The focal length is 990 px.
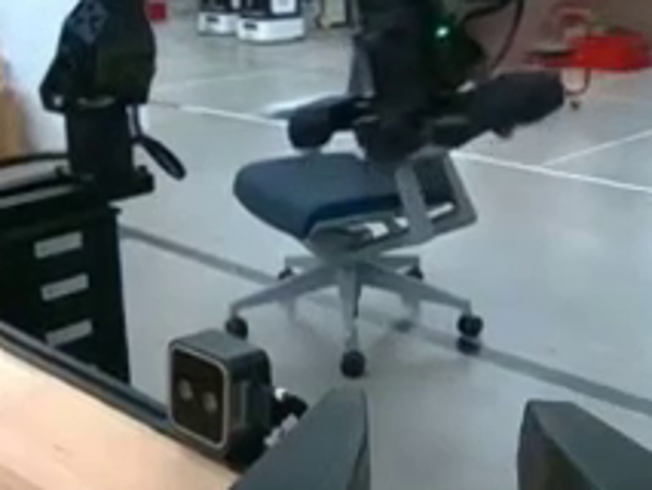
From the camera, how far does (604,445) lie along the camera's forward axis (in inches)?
3.51

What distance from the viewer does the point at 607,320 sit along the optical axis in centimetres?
242.2

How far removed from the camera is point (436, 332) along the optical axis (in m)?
2.41

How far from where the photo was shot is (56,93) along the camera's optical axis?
0.80 m

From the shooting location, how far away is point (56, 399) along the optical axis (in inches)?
20.84

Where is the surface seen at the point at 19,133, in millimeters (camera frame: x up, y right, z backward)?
(396, -1083, -3555)

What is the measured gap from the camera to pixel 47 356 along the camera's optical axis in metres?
0.58

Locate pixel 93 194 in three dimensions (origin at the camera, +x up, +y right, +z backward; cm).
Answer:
(4.3, -20.0, -86.3)

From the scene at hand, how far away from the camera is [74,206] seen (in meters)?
0.86

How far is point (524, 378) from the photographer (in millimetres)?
2164

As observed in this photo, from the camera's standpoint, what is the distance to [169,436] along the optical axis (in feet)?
1.61
